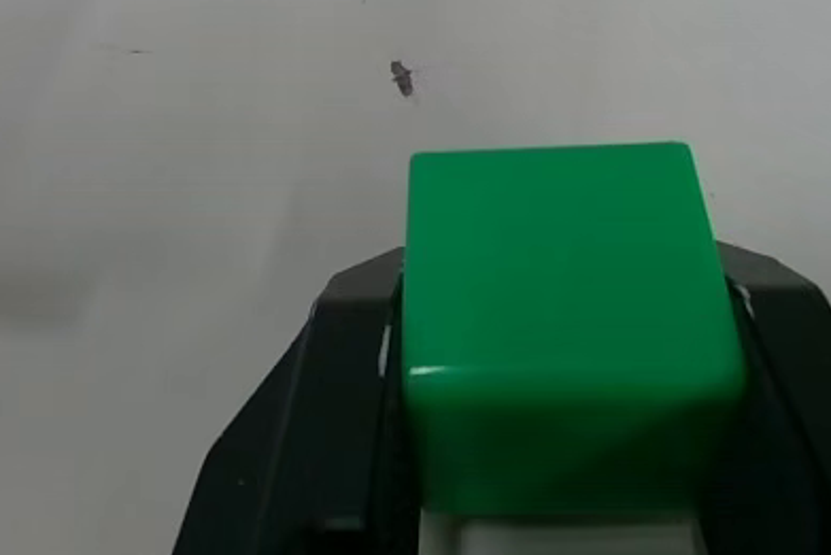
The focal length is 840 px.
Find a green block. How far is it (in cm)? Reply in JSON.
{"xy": [577, 366], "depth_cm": 6.7}
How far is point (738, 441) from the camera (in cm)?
7.0
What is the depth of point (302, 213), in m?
0.119
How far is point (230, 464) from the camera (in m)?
0.061
